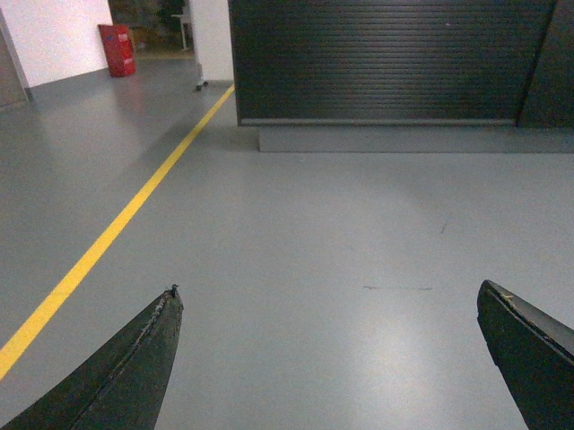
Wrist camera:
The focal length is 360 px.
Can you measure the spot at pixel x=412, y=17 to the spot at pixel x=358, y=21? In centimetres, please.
20.9 cm

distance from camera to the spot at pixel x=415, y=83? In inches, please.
60.0 in

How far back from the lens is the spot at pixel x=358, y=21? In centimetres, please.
141.8 cm

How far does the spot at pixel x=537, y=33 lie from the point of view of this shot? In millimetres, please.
1425 mm

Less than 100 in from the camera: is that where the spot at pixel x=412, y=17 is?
Yes

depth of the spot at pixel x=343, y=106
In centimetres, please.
157.0 cm

